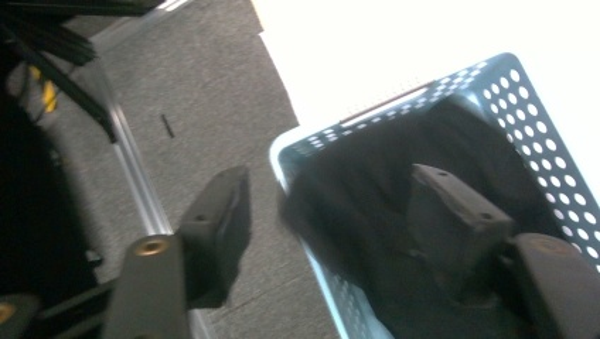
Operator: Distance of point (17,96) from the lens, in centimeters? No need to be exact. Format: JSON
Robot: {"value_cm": 114}
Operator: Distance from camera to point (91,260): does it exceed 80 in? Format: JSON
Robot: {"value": false}
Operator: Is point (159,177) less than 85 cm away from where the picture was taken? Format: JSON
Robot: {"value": false}
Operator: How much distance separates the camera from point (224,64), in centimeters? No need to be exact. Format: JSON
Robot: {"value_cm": 105}
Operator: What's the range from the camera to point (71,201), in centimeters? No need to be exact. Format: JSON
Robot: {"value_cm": 112}
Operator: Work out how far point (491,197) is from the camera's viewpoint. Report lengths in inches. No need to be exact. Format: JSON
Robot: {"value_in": 11}
